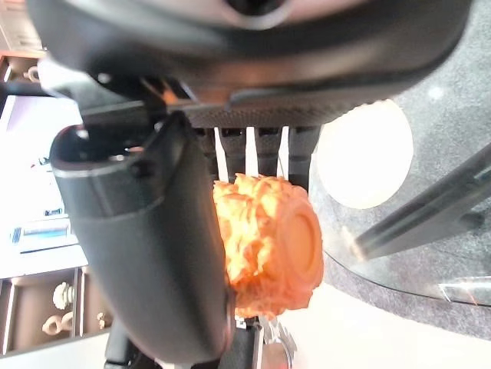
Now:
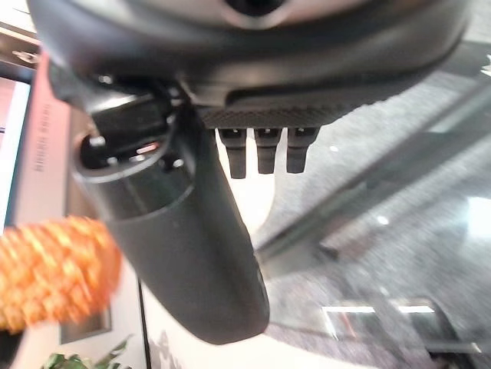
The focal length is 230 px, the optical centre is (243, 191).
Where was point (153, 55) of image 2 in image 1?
on the gripper
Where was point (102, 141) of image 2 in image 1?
on the gripper
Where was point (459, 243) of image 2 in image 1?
out of view
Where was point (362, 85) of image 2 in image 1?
on the gripper
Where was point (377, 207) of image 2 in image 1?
out of view
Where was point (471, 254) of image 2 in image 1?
out of view
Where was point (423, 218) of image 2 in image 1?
out of view
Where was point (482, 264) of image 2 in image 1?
out of view
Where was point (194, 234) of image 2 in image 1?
on the gripper
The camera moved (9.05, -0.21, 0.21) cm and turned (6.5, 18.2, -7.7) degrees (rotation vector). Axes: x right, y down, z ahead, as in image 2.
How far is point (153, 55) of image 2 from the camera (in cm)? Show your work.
Same point in image 1: it moves with the camera, so can't triangulate
Depth by eye ≈ 4.6 cm
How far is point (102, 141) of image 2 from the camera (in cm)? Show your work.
Same point in image 1: it moves with the camera, so can't triangulate
Depth by eye ≈ 5.6 cm
